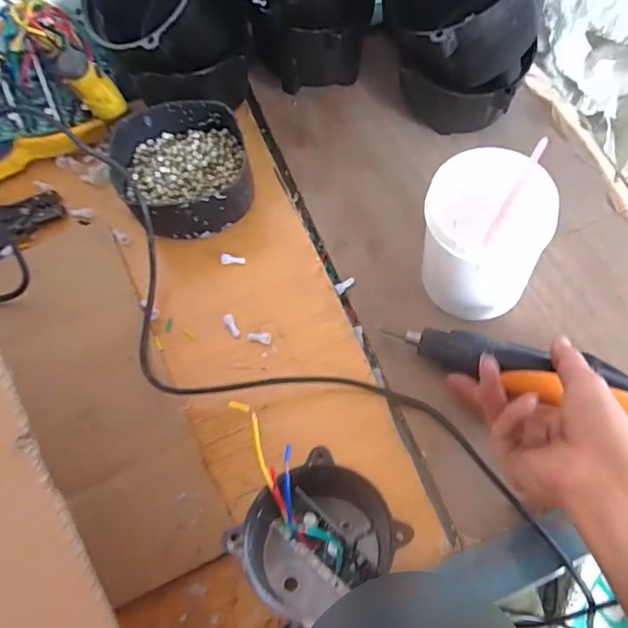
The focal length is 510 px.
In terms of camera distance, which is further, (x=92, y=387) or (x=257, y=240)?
(x=257, y=240)

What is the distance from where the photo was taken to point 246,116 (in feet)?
1.923

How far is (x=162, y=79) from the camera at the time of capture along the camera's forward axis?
53.3 cm

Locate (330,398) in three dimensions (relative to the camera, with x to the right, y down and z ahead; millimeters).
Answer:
(16, 74, 423)

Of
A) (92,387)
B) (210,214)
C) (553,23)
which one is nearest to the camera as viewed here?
(92,387)

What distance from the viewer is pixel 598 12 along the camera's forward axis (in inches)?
24.50

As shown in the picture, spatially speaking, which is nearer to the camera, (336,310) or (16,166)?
(336,310)

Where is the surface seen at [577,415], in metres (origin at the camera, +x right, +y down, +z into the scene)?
(0.167, 0.065, 0.296)

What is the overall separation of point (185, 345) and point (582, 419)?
0.326 meters

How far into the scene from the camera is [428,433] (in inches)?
15.77

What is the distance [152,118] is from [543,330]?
41.4 centimetres

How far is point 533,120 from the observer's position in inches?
21.26

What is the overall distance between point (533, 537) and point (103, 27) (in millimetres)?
583

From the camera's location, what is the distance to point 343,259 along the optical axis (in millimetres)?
497

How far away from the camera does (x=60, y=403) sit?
0.432 metres

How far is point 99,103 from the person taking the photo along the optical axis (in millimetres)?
518

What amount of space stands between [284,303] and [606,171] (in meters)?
0.345

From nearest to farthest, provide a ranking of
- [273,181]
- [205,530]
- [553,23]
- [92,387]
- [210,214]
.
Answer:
[205,530], [92,387], [210,214], [273,181], [553,23]

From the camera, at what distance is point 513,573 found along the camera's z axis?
1.093 ft

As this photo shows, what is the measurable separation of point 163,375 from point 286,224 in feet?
0.598

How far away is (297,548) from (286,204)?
0.323 m

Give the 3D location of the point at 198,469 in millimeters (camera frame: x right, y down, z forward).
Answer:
(-88, 124, 399)

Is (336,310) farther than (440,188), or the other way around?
(336,310)
